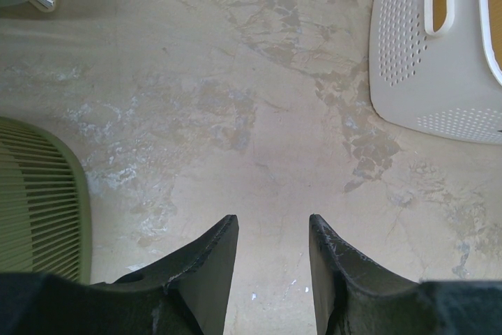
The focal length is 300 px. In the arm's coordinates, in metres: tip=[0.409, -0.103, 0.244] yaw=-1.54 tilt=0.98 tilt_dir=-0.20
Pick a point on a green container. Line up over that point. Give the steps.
Green container: pixel (40, 211)
Spot straight below the gripper: (220, 207)
Offset right in the image: about -0.148 m
Offset up in the image: about 0.001 m
Image right, in the arm's axes = (cos(yaw), sin(yaw)) = (cos(-1.54), sin(-1.54)) = (0.031, -1.000)
Image up, in the arm's axes = (-sin(yaw), cos(yaw)) = (1.000, 0.031)
Move = offset right * image right + offset up * image up = -0.148 * (0.031, -1.000) + 0.001 * (1.000, 0.031) = (-0.004, 0.148) m
New position = tip + move = (0.409, -0.103) + (-0.004, 0.148) = (0.405, 0.045) m
Length of the move = sqrt((-0.004)^2 + 0.148^2) = 0.148 m
Lined up already (within 0.02 m)? 0.148 >= 0.02, so no
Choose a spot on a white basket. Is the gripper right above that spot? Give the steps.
White basket: pixel (445, 93)
Spot straight below the gripper: (220, 207)
Offset right in the image: about 0.226 m
Offset up in the image: about 0.128 m
Image right, in the arm's axes = (cos(yaw), sin(yaw)) = (cos(-1.54), sin(-1.54)) = (0.031, -1.000)
Image up, in the arm's axes = (-sin(yaw), cos(yaw)) = (1.000, 0.031)
Move = offset right * image right + offset up * image up = 0.226 * (0.031, -1.000) + 0.128 * (1.000, 0.031) = (0.135, -0.222) m
New position = tip + move = (0.409, -0.103) + (0.135, -0.222) = (0.544, -0.325) m
Length of the move = sqrt(0.135^2 + (-0.222)^2) = 0.260 m
Lined up (within 0.02 m)? 0.260 >= 0.02, so no
